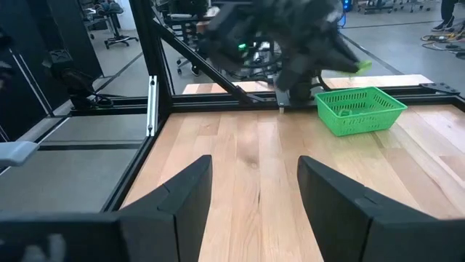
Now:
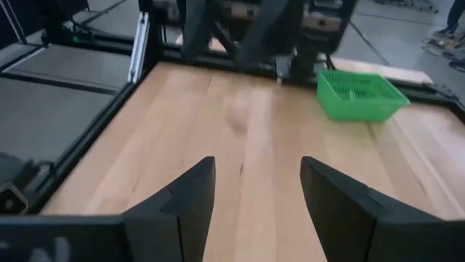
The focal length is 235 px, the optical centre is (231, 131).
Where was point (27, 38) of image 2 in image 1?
[54, 111]
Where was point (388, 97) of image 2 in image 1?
[386, 105]
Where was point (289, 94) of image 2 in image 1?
[293, 121]
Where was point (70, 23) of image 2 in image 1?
[93, 96]
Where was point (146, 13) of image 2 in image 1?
[155, 76]
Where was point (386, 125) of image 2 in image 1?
[391, 132]
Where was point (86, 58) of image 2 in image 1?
[106, 119]
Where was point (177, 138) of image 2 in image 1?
hidden
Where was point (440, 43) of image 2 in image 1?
[441, 37]
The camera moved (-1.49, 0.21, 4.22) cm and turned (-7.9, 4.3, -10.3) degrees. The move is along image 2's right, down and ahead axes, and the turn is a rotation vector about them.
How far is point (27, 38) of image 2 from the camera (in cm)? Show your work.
Same point in image 1: (54, 111)
Lens distortion: small
Without the rotation = (54, 111) rotated by (7.9, -4.3, 10.3) degrees = (28, 39)
Shift in x = 28 - 27 = 1 px, too small to triangulate
Depth by eye: about 246.5 cm
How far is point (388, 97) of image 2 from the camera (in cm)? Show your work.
Same point in image 1: (386, 105)
Lens distortion: small
Without the rotation = (386, 105) rotated by (7.9, -4.3, 10.3) degrees = (369, 100)
Shift in x = 369 - 388 = -19 px
Pixels from centre = 369 - 231 = 138 px
Depth = (focal length * move right - pixels from centre * move ahead) / shift = (235 * (-1.49) - 138 * 4.22) / (-19) = (-350.15 - 582.36) / (-19) = -932.51 / (-19) = 49.1 cm
